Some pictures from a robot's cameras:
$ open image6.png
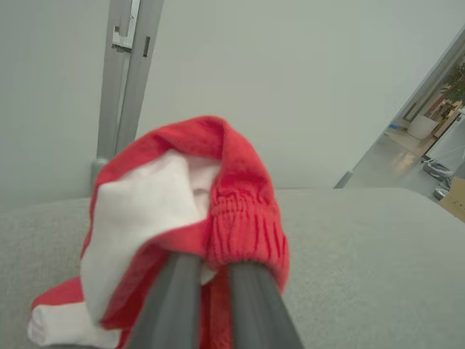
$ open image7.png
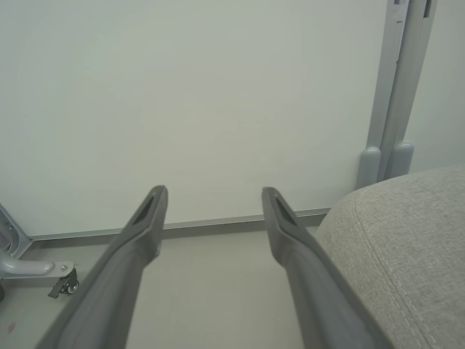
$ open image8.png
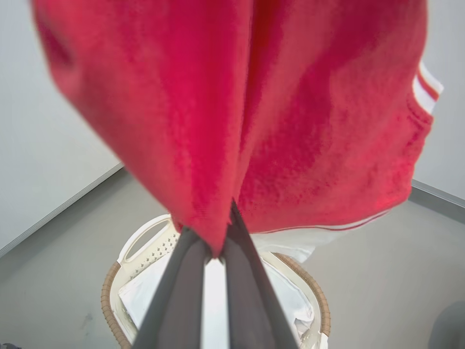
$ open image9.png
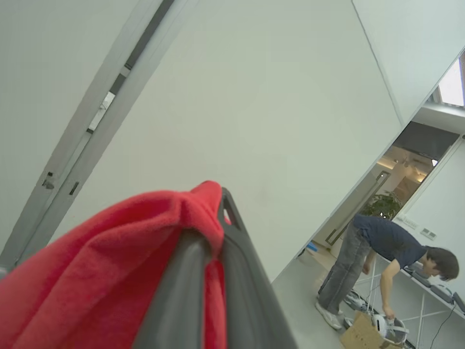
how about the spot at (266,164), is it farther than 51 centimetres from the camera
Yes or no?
yes
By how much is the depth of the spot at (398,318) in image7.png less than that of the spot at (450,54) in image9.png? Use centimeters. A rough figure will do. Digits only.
79
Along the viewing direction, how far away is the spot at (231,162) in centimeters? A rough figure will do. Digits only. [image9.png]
68
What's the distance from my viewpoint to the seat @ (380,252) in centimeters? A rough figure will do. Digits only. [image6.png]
35
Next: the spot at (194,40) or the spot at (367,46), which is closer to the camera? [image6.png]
spot at (194,40)
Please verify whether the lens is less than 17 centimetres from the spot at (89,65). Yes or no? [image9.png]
no
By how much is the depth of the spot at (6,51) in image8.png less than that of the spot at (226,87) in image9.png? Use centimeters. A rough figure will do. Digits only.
24
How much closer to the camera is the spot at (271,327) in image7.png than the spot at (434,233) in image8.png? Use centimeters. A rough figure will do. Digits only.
11
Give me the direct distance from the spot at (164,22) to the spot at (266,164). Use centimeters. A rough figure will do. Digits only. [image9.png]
48
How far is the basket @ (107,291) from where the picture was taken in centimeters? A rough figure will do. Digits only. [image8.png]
34
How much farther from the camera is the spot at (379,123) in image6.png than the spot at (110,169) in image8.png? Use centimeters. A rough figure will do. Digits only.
40
